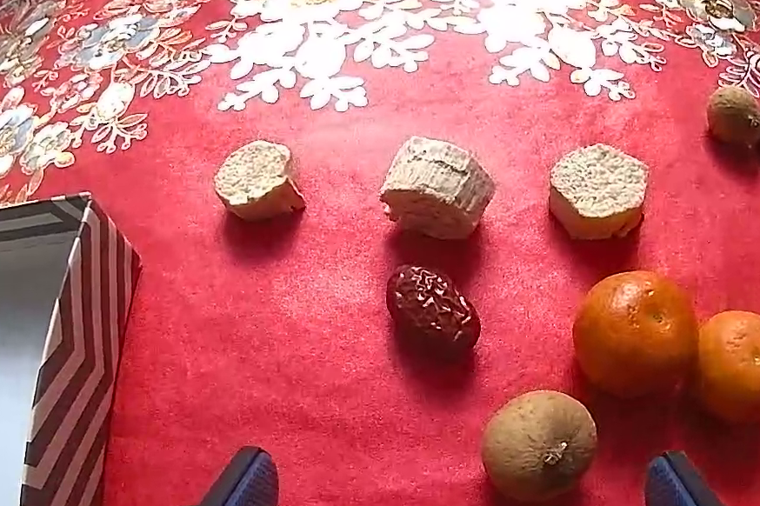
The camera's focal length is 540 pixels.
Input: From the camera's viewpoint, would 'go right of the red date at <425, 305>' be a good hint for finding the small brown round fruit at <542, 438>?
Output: yes
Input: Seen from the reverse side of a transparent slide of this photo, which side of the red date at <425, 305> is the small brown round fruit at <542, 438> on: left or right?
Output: left
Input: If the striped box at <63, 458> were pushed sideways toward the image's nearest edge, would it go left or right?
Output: left
